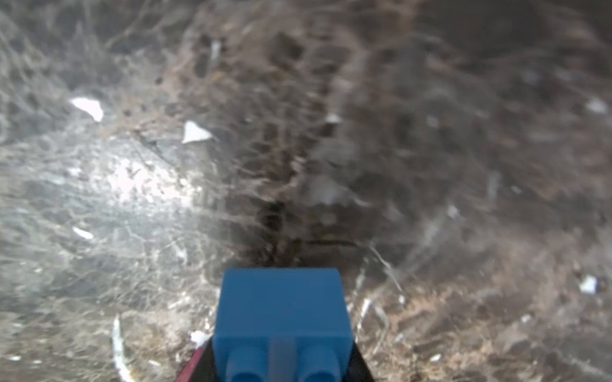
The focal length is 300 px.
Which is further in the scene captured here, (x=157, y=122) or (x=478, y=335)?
(x=478, y=335)

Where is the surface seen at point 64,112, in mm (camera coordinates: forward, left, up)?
(74, 65, 20)

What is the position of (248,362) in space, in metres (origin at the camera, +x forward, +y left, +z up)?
(0.071, 0.014, -0.037)

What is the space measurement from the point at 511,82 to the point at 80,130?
118 millimetres

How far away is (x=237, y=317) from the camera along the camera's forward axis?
7.6 cm

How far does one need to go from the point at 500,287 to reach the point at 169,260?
12.1 cm

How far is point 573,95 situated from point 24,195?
16.0 centimetres

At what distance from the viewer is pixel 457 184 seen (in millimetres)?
98

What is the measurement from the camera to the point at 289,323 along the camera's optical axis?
76 millimetres

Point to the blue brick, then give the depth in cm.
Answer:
[281,309], 8.0 cm

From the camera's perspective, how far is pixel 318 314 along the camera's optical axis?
0.264ft

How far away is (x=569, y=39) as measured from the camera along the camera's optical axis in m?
0.081

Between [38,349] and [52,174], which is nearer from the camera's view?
[52,174]

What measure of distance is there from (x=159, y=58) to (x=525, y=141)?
10.4 centimetres

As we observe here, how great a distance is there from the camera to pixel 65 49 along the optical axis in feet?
0.222

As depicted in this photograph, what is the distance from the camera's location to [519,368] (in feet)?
0.476

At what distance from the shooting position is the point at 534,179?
100mm

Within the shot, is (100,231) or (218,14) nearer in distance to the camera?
(218,14)
